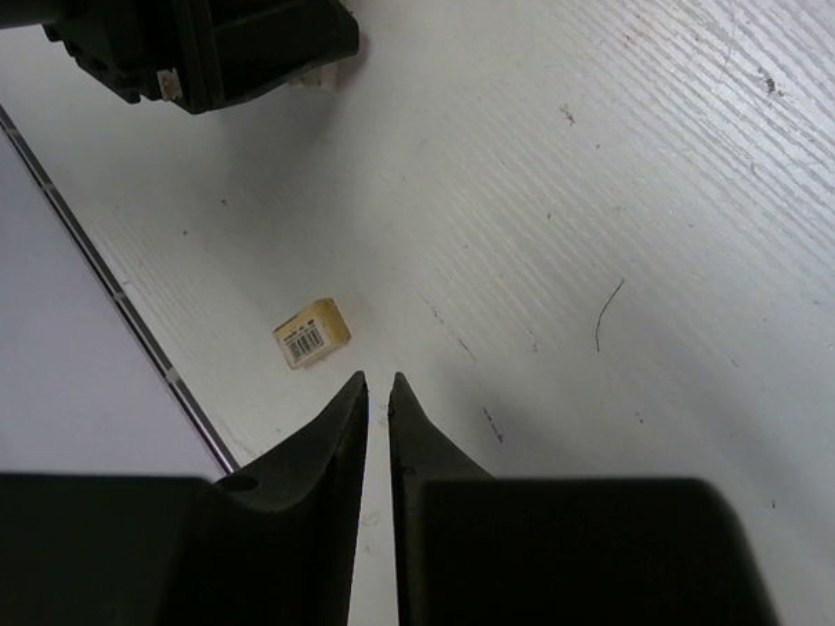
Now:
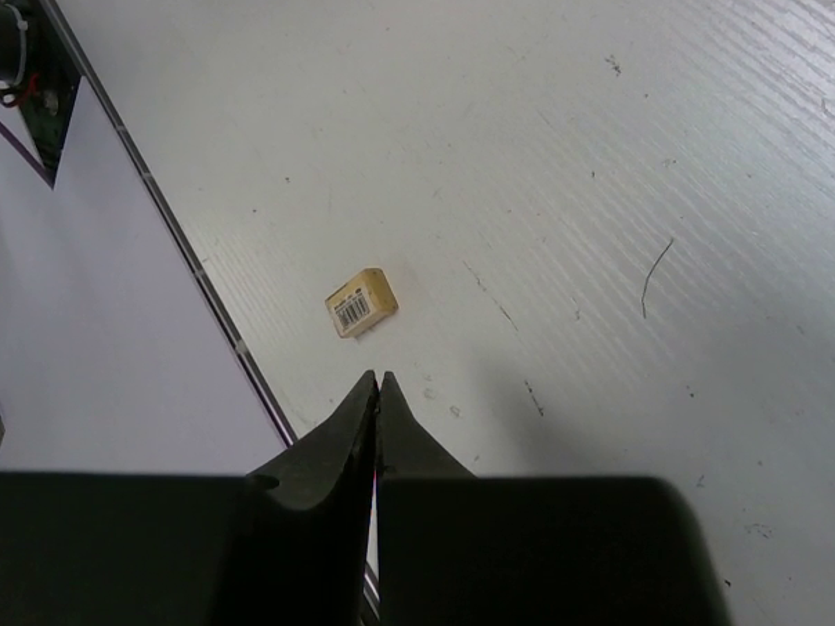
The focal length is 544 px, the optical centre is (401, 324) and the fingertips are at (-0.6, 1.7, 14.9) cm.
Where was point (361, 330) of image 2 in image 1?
[313, 361]
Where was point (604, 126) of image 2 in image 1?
[559, 171]
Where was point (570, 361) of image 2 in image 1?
[527, 390]
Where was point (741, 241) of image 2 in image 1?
[684, 284]
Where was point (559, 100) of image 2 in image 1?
[515, 143]
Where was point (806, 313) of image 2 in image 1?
[739, 348]
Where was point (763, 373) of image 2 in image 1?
[703, 402]
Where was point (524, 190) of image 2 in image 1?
[481, 227]
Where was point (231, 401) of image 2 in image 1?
[162, 431]
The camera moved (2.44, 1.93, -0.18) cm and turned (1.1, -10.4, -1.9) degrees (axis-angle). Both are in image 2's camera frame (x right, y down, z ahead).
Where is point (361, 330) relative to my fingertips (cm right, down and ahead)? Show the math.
Same point in image 1: (313, 361)
Lens distortion: small
Without the rotation = (313, 361) rotated by (-1.1, 10.4, 1.9) degrees = (411, 370)
Disparity in x = 411 − 361 = 50 px
Pixels from centre = 411 − 401 = 10 px
Depth = (focal length × move right − pixels from centre × move ahead) ÷ disparity = (544 × 2.44 − 10 × (-0.18)) ÷ 50 = (1327.36 − (-1.8)) ÷ 50 = 1329.16 ÷ 50 = 26.6 cm
Right of the camera = (x − centre x) × depth ÷ focal length = (361 − 401) × 26.6 ÷ 544 = -2.0 cm
Down from the camera = (y − centre y) × depth ÷ focal length = (330 − 324) × 26.6 ÷ 544 = 0.3 cm
Offset = (right, down, depth) − fingertips = (-2.0, 0.3, 26.6) − (-0.6, 1.7, 14.9) = (-1.4, -1.4, 11.7) cm
Between the fingers? no
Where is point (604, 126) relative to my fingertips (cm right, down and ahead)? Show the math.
Same point in image 1: (559, 171)
Lens distortion: small
Without the rotation = (559, 171) rotated by (-1.1, 10.4, 1.9) degrees = (677, 179)
Disparity in x = 677 − 604 = 73 px
Pixels from centre = 677 − 401 = 276 px
Depth = (focal length × move right − pixels from centre × move ahead) ÷ disparity = (544 × 2.44 − 276 × (-0.18)) ÷ 73 = (1327.36 − (-49.68)) ÷ 73 = 1377.04 ÷ 73 = 18.9 cm
Right of the camera = (x − centre x) × depth ÷ focal length = (604 − 401) × 18.9 ÷ 544 = 7.1 cm
Down from the camera = (y − centre y) × depth ÷ focal length = (126 − 324) × 18.9 ÷ 544 = -6.9 cm
Offset = (right, down, depth) − fingertips = (7.1, -6.9, 18.9) − (-0.6, 1.7, 14.9) = (7.7, -8.6, 4.0) cm
Between the fingers? no
